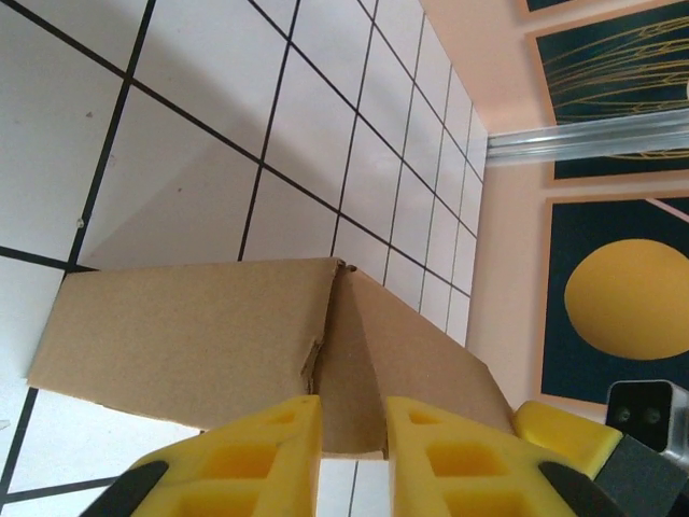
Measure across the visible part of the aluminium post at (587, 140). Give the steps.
True size: about 5.6 cm
Edge pixels: (585, 122), (589, 158)
Size in pixels = sqrt((589 - 585)^2 + (158 - 122)^2) = 36 px
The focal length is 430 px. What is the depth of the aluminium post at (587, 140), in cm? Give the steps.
Depth = focal length * true size / size in pixels = 430 * 5.6 / 36 = 66.9 cm
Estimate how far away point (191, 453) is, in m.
0.067
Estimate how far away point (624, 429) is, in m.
0.246
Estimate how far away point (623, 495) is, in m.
0.173
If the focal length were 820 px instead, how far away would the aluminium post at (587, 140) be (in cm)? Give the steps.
Depth = focal length * true size / size in pixels = 820 * 5.6 / 36 = 127.6 cm
